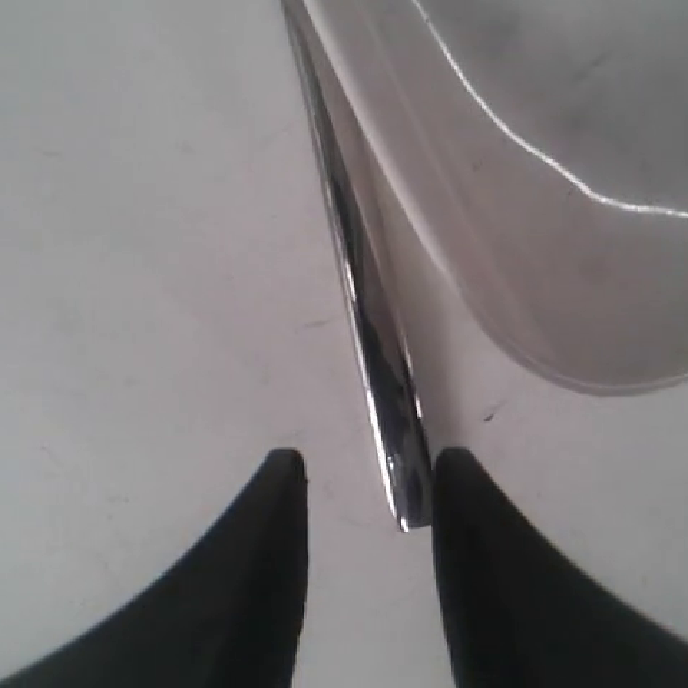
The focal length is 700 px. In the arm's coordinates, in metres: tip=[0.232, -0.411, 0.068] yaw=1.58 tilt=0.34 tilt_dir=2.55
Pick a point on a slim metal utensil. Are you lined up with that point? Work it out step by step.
Slim metal utensil: pixel (370, 330)
Spot straight below the gripper: (339, 450)
Gap right in the image ≈ 0.006 m
Gap up in the image ≈ 0.026 m
Image right, in the arm's axes = (cos(yaw), sin(yaw)) = (cos(1.58), sin(1.58)) = (-0.009, 1.000)
Image up, in the arm's axes = (-sin(yaw), cos(yaw)) = (-1.000, -0.009)
Move = gap right * image right + gap up * image up = 0.006 * (-0.009, 1.000) + 0.026 * (-1.000, -0.009) = (-0.026, 0.006) m
New position = tip + move = (0.232, -0.411) + (-0.026, 0.006) = (0.206, -0.405) m
Distance to move = sqrt((-0.026)^2 + 0.006^2) = 0.027 m
Lined up (within 0.02 m)? 0.027 >= 0.02, so no
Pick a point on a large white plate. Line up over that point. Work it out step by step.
Large white plate: pixel (592, 188)
Spot straight below the gripper: (339, 450)
Gap right in the image ≈ 0.055 m
Gap up in the image ≈ 0.056 m
Image right, in the arm's axes = (cos(yaw), sin(yaw)) = (cos(1.58), sin(1.58)) = (-0.009, 1.000)
Image up, in the arm's axes = (-sin(yaw), cos(yaw)) = (-1.000, -0.009)
Move = gap right * image right + gap up * image up = 0.055 * (-0.009, 1.000) + 0.056 * (-1.000, -0.009) = (-0.056, 0.054) m
New position = tip + move = (0.232, -0.411) + (-0.056, 0.054) = (0.176, -0.357) m
Distance to move = sqrt((-0.056)^2 + 0.054^2) = 0.078 m
Already lined up (within 0.02 m)? 0.078 >= 0.02, so no
